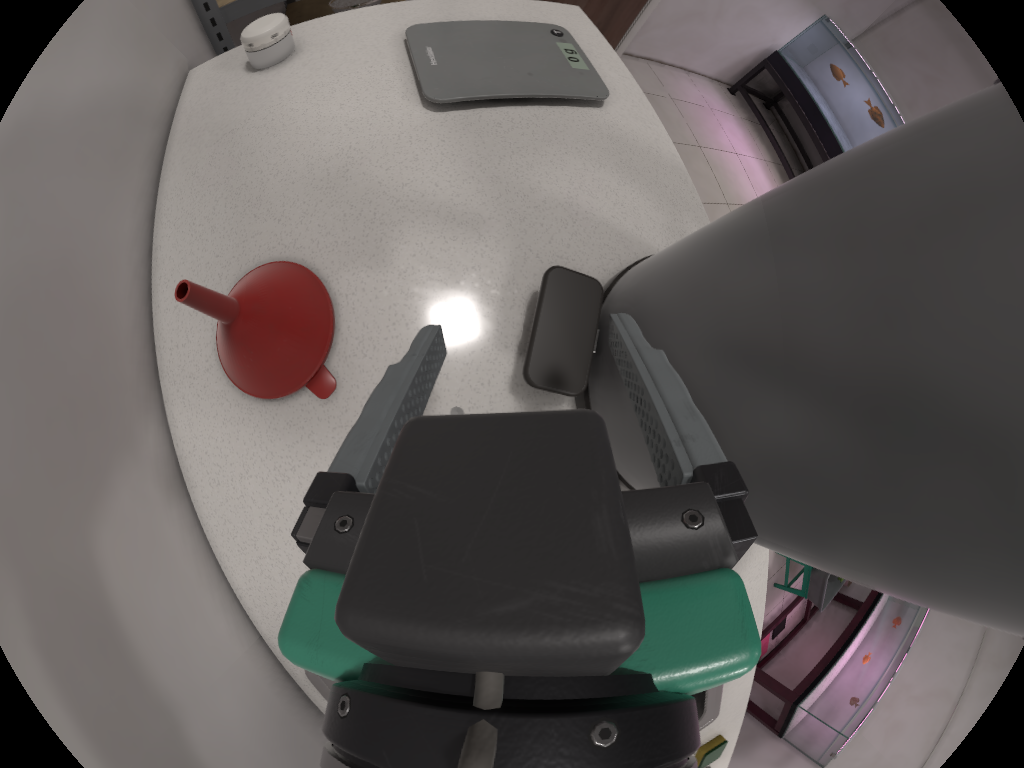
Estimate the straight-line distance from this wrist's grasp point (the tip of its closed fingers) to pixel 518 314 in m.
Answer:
0.123

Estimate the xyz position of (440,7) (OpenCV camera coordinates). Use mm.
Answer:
(-100, -527, 269)

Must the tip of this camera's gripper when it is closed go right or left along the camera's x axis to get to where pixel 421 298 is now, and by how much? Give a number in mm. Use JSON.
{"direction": "left", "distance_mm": 79}

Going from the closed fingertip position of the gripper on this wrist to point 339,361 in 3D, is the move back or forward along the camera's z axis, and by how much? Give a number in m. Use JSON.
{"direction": "forward", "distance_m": 0.084}

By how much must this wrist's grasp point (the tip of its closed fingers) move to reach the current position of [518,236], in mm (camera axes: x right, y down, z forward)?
(-1, -105, 120)

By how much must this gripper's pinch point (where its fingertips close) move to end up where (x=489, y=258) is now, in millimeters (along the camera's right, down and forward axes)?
(-26, -82, 113)

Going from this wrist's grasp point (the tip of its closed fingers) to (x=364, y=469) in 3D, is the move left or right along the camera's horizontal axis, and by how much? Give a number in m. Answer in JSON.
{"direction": "left", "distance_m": 0.047}

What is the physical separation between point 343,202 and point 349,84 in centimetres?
16.9

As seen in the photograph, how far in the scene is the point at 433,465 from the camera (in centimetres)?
4.3

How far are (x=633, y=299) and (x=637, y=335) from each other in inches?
3.82

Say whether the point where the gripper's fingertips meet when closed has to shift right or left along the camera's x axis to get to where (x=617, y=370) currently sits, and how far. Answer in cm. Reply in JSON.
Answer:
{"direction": "right", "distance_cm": 6.4}

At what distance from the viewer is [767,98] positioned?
1.662m

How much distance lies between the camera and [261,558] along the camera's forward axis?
0.226 meters

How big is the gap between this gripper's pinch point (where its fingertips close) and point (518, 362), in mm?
118

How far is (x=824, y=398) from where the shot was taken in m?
0.083

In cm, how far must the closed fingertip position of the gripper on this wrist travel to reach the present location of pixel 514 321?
12.0

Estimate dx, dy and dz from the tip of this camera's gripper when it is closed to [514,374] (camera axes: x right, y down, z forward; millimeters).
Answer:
(-5, 17, 116)

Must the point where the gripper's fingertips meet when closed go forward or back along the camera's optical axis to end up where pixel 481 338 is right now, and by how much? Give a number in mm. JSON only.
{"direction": "forward", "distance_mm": 111}

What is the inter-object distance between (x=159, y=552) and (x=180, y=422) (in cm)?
12.0

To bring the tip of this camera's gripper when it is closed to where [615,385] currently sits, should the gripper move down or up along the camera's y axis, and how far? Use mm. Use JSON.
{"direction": "down", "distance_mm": 26}
